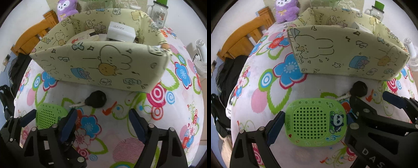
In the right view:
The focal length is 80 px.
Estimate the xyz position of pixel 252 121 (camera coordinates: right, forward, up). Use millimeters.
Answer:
(-143, 129, -72)

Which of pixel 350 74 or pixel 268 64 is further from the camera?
pixel 268 64

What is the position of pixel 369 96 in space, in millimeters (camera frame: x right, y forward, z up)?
(106, 130, -13)

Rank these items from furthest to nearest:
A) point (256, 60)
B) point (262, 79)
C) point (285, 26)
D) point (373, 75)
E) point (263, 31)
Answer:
1. point (263, 31)
2. point (285, 26)
3. point (256, 60)
4. point (262, 79)
5. point (373, 75)

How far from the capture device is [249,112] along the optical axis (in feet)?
0.448

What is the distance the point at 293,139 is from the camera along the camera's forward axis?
95mm

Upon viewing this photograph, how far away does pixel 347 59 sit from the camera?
0.097 m

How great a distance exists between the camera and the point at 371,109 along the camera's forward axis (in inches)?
2.56

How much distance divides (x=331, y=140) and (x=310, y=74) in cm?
12.1

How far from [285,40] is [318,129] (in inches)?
10.51

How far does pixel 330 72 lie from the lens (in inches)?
5.41

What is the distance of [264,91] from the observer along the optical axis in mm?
152

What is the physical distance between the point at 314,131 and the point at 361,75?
12.6 centimetres

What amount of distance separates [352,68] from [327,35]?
7.1cm

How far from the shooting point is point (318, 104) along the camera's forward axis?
112 millimetres

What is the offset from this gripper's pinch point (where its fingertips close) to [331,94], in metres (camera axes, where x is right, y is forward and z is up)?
(0.029, 0.008, 0.028)

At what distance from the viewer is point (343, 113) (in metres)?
0.104

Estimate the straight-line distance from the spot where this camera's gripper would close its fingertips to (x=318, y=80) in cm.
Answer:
5.6

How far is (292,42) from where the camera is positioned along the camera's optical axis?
0.084m

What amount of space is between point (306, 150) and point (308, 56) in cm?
15.2

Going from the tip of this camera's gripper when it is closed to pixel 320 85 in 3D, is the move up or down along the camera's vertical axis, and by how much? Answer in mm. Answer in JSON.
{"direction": "up", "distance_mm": 43}

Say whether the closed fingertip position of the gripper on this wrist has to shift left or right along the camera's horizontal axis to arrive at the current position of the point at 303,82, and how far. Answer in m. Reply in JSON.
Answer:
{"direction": "left", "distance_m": 0.022}

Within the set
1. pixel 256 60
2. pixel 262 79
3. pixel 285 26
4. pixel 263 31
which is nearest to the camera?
pixel 262 79

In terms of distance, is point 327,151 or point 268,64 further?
point 268,64

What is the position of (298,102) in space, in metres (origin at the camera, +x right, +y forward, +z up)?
(-0.025, 0.114, -0.018)

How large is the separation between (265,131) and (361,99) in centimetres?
15.7

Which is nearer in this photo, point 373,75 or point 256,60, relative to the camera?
point 373,75
